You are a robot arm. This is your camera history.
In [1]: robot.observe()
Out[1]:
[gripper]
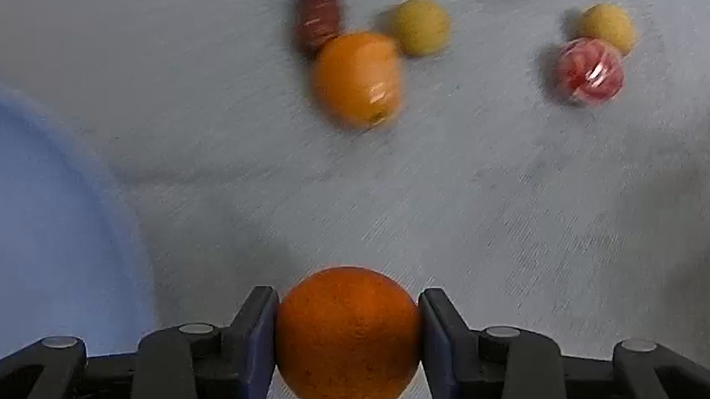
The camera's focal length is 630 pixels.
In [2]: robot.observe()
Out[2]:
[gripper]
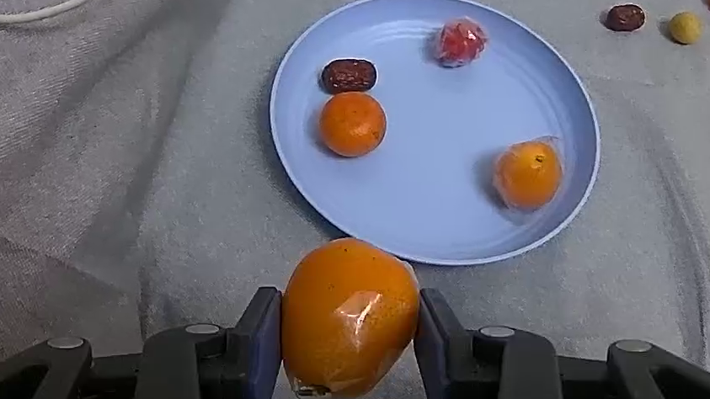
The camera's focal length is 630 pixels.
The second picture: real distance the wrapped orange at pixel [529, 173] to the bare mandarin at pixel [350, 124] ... 10.3 centimeters
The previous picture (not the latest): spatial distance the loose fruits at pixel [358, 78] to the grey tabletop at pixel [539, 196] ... 9.1 centimeters
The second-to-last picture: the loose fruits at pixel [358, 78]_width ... 3.6 centimeters
